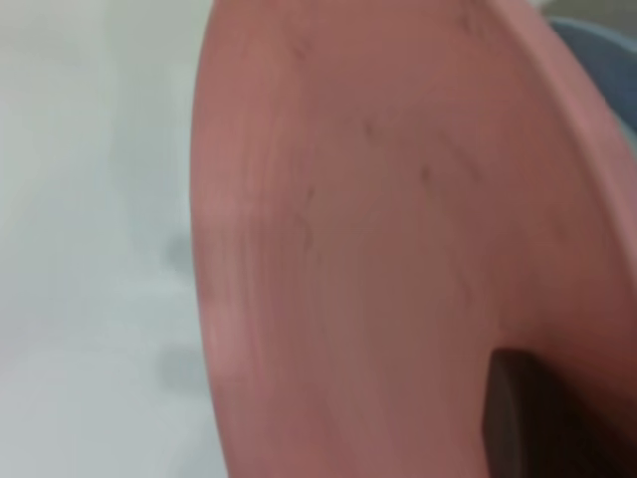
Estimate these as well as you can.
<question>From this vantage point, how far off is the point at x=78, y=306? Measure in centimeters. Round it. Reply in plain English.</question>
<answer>Around 35 cm.</answer>
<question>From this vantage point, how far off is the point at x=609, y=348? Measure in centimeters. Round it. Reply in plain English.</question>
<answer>Around 10 cm.</answer>
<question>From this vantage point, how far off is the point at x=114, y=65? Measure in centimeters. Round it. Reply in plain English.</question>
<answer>Around 36 cm.</answer>
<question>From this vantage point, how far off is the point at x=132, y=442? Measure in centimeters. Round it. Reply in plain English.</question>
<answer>Around 35 cm.</answer>
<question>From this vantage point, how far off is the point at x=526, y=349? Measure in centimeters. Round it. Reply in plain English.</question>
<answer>Around 12 cm.</answer>
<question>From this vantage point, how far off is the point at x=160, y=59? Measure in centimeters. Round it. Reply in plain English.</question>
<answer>Around 36 cm.</answer>
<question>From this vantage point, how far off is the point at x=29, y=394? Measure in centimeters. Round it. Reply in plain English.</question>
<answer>Around 34 cm.</answer>
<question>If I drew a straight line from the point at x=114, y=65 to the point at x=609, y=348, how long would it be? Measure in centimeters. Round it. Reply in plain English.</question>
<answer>Close to 33 cm.</answer>
